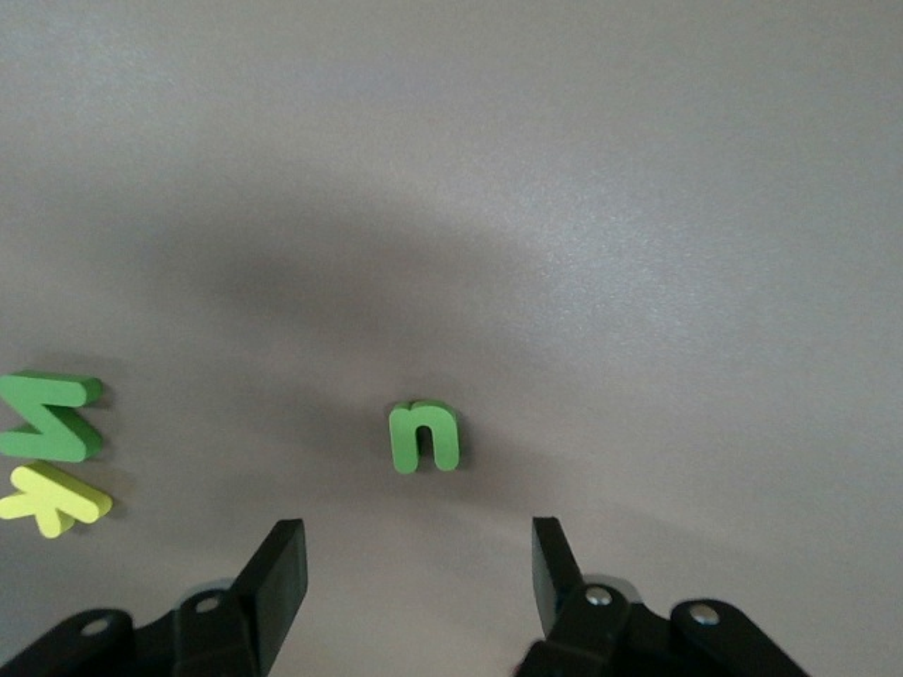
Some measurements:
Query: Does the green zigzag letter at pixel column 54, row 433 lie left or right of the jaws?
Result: I'd say left.
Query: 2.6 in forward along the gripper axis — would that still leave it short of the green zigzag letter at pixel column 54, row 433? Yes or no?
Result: no
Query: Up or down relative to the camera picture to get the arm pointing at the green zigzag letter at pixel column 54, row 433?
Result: Go up.
